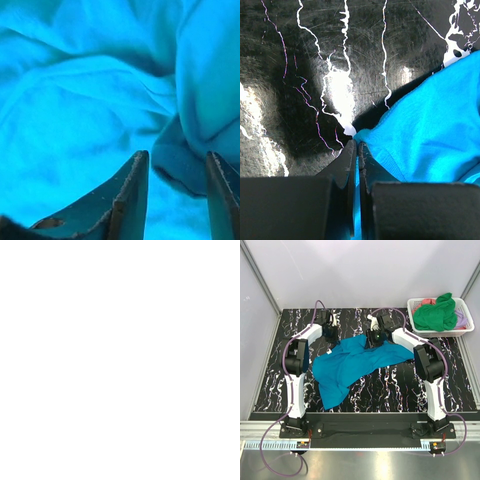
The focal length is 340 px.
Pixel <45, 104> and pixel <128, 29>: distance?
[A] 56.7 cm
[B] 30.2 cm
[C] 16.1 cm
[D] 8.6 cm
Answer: D
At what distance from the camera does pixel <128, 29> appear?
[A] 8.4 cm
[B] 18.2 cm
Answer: B
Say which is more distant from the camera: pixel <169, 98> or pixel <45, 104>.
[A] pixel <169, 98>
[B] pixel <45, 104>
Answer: B
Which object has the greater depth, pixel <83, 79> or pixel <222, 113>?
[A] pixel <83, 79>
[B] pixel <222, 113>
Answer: A
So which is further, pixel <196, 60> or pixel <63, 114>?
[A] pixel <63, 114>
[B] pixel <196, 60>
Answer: A
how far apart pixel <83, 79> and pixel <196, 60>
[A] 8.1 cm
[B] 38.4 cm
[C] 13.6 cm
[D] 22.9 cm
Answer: A
